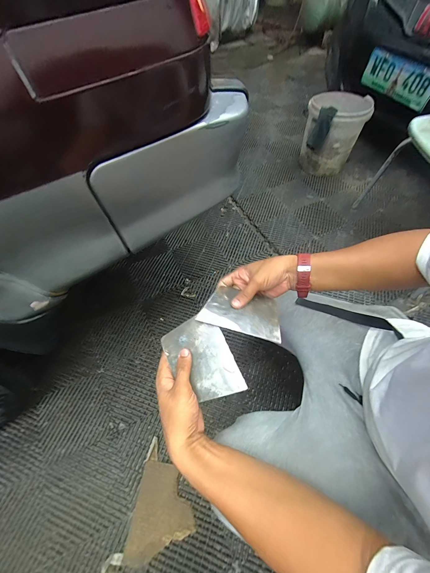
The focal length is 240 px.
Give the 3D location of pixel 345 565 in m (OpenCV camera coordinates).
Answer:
(0.134, 0.287, 0.251)

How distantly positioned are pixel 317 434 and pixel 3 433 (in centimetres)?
89.0

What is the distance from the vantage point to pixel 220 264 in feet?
3.53

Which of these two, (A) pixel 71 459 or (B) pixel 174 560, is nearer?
(B) pixel 174 560

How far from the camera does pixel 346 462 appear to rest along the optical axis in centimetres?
37.4

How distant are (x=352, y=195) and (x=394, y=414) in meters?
1.27

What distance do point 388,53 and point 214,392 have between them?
65.84 inches

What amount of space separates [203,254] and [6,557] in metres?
1.06

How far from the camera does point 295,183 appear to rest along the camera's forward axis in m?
1.37

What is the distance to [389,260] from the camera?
0.39 metres

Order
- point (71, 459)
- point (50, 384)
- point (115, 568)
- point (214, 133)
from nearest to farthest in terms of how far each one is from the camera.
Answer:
point (214, 133), point (115, 568), point (71, 459), point (50, 384)

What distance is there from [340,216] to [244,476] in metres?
1.20

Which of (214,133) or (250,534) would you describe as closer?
(250,534)

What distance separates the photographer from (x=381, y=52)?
3.710 ft

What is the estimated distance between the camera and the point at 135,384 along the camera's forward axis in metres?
0.81

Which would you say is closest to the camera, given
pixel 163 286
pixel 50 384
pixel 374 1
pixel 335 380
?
pixel 335 380

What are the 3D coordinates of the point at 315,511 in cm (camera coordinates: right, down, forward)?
(11.7, 26.2, 28.4)

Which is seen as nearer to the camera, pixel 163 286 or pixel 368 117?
pixel 163 286

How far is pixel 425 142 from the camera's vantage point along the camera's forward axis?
32.17 inches

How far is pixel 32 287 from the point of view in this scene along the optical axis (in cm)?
42.5

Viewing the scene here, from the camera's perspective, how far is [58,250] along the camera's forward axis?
1.351 feet

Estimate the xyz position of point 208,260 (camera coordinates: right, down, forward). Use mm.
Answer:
(-30, -116, 1088)

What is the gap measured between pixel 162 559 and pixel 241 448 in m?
0.50
